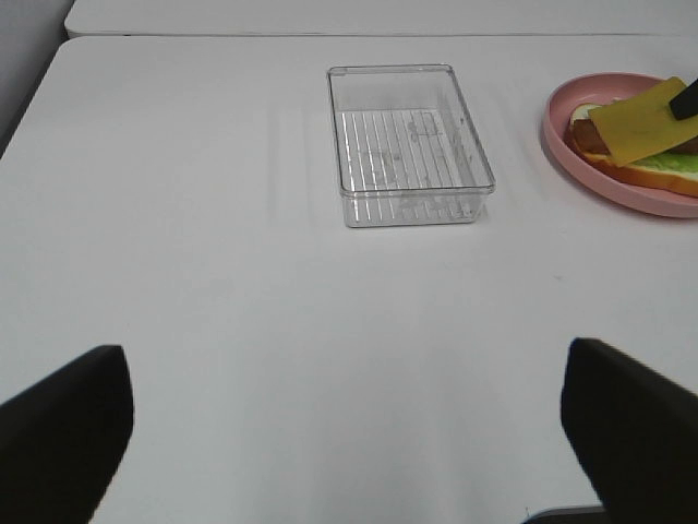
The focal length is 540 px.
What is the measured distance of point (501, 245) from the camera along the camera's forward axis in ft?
1.551

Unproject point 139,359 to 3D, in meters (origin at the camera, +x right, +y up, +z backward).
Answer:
(-0.150, -0.087, -0.390)

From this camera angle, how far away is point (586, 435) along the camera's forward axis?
0.368ft

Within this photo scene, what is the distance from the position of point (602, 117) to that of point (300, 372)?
0.389 meters

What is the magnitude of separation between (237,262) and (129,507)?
7.56 inches

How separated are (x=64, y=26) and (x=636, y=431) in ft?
2.611

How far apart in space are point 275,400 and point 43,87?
0.460m

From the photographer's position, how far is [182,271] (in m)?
0.443

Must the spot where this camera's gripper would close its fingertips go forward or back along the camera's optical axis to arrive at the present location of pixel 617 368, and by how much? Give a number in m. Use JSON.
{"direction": "back", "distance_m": 0.019}

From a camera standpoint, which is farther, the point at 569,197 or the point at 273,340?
the point at 569,197

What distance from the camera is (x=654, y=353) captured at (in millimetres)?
407

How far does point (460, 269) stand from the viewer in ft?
1.491

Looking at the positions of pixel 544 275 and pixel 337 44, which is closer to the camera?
pixel 544 275

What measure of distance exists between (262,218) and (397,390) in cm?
19.7

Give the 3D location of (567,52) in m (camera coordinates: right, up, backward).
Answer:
(0.277, 0.232, -0.681)

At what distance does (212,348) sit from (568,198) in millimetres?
352

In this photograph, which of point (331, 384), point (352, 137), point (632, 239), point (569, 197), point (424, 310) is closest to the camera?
point (331, 384)

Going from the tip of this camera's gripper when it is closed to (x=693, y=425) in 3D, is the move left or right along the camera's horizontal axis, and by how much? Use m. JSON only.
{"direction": "right", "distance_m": 0.053}

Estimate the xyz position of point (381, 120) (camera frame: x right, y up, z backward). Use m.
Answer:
(0.037, 0.128, -0.585)

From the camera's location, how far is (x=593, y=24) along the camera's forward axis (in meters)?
0.727

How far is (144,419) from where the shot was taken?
0.362 metres

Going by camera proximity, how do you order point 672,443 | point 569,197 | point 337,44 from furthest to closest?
1. point 337,44
2. point 569,197
3. point 672,443

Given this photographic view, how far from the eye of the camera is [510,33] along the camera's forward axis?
0.709 m

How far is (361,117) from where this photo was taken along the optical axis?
58.8 cm

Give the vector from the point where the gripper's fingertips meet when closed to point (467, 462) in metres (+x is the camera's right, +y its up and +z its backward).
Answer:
(0.078, -0.113, -0.229)

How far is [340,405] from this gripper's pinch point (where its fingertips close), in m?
0.265
